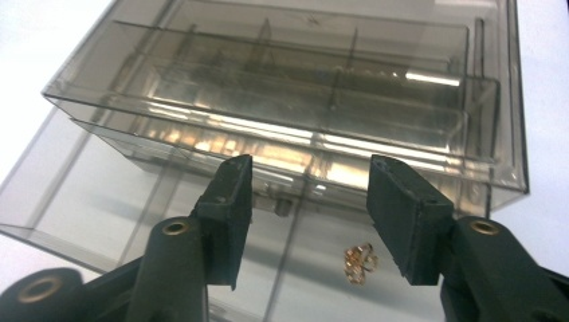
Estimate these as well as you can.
[request] Which has the larger distance to the camera, pixel [380, 197] or pixel [94, 199]? Format: JSON
[reply] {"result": "pixel [94, 199]"}
[request] In this picture, how far from the camera is pixel [57, 181], in centimeters? Format: JSON
[reply] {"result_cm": 26.1}
[request] Relative to the camera, is pixel [383, 205] nearer than pixel [542, 243]? Format: JSON
[reply] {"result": true}
[request] Which of these two is further from the camera: pixel [27, 71], pixel [419, 199]? Format: JSON
[reply] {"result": "pixel [27, 71]"}
[request] Q: distance between pixel [94, 199] and pixel [57, 181], in centimeters? Format: JSON
[reply] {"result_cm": 4.6}
